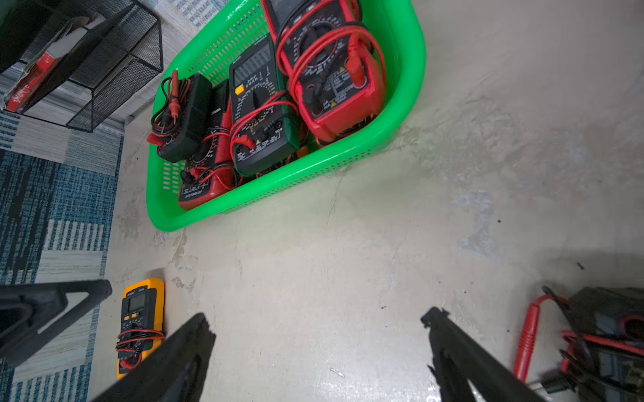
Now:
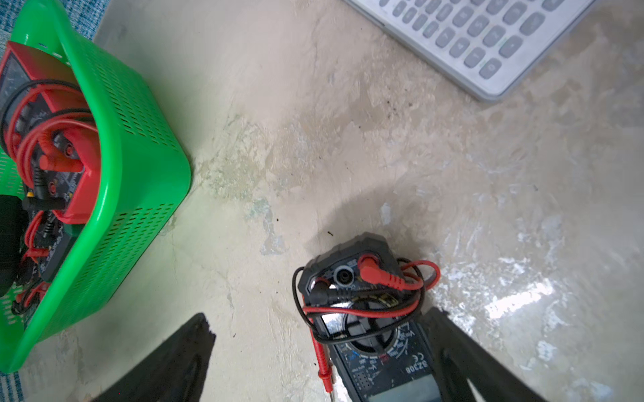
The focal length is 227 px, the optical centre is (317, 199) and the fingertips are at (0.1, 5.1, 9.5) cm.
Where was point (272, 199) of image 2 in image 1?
[499, 197]
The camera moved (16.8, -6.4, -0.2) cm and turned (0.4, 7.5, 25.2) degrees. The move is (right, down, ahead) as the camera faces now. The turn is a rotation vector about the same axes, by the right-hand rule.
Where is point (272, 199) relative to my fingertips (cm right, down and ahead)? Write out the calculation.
Match in image 1: (499, 197)
Lens distortion: small
Without the rotation = (499, 197) rotated by (-0.4, -7.5, -25.2) degrees = (439, 134)
Shift in x = 439 - 272 = 167 px
Pixels from centre = 439 - 317 = 122 px
Depth = (focal length · move right - pixels from centre · move ahead) / shift = (227 · 16.8 - 122 · (-0.2)) / 167 = (3813.6 - (-24.4)) / 167 = 3838 / 167 = 23.0 cm
Right of the camera = (x - centre x) · depth / focal length = (272 - 317) · 23.0 / 227 = -4.6 cm
Down from the camera = (y - centre y) · depth / focal length = (199 - 199) · 23.0 / 227 = 0.0 cm
From the fingertips = (right, down, depth) - fingertips = (-4.6, 0.0, 23.0) - (0.1, 5.1, 9.5) = (-4.7, -5.1, 13.5) cm
Between the fingers? no
